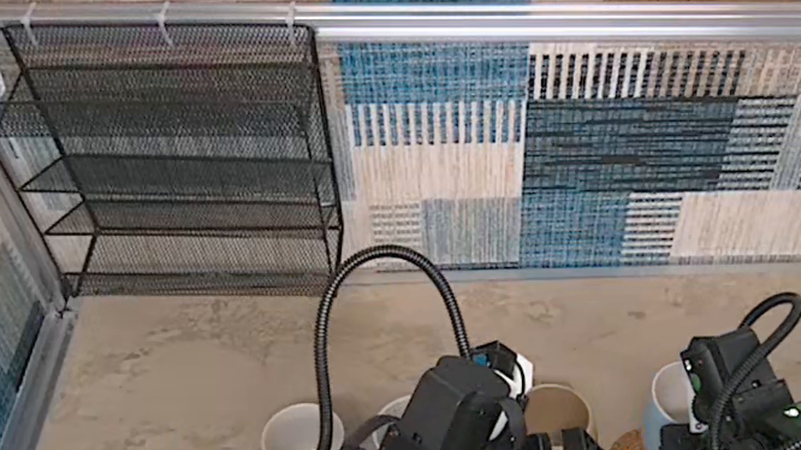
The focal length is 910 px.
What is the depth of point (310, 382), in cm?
69.5
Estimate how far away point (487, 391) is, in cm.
62.8
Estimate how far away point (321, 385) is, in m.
0.694
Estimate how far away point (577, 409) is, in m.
0.978
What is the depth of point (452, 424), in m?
0.618
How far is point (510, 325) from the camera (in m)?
1.183
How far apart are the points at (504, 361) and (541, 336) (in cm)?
41.6
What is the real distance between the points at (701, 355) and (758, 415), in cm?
8.6
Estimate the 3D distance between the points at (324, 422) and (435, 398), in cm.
11.0
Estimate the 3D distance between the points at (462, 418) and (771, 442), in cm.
23.0
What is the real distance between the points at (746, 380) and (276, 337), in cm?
64.4
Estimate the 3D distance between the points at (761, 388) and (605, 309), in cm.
47.9
